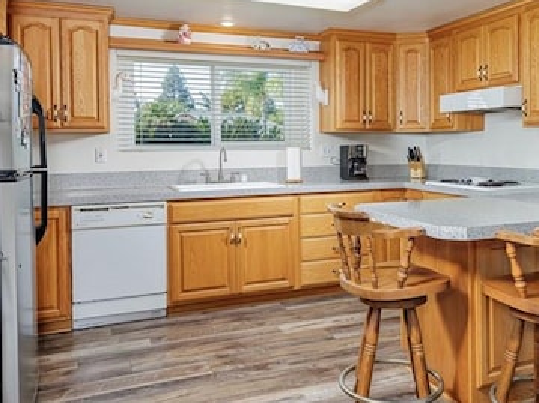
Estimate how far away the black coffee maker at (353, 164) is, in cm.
481.2
